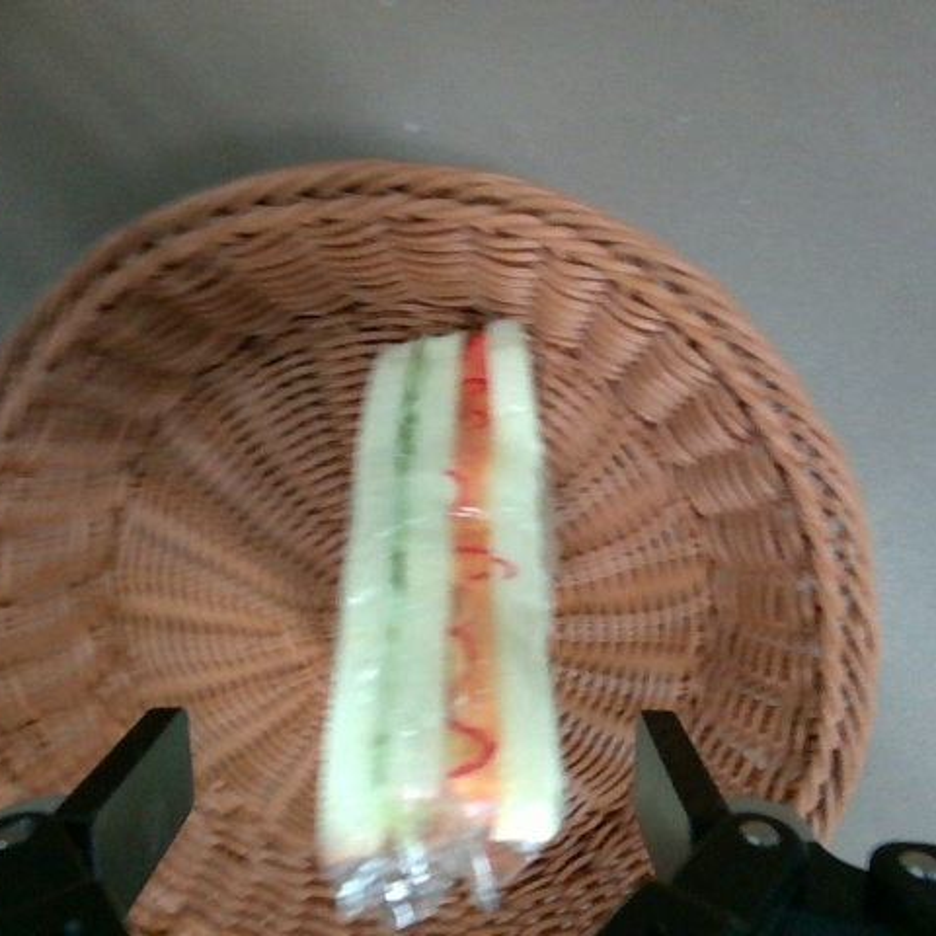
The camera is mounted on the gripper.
Where along the depth axis is the sandwich near (441, 624), counting from the camera? Give it in inches. A rough figure will do. -> 7
Would a 1 inch slot accommodate the sandwich near (441, 624) widthwise? (Y/N) -> N
